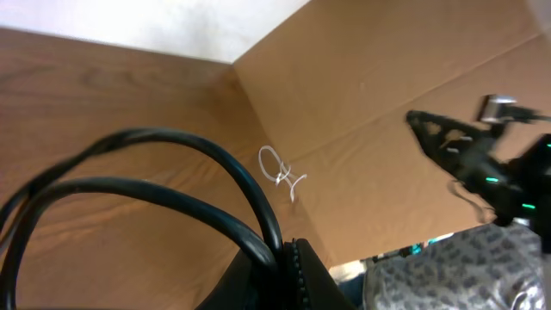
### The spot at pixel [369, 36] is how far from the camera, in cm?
Roughly 79.6 cm.

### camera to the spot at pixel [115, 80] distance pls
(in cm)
The spot at pixel [115, 80] sits about 56.8 cm away.

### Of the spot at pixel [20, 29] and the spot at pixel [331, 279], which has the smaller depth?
The spot at pixel [331, 279] sits closer.

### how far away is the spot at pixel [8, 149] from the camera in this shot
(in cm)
About 37.7 cm.

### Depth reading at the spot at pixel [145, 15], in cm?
Depth: 56.9 cm.

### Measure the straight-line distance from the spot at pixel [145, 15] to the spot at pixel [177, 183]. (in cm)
Best guess: 35.2 cm.

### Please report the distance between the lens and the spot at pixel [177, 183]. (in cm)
Around 58.8 cm.

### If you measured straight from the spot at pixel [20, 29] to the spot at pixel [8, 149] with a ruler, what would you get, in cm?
It comes to 22.1 cm.

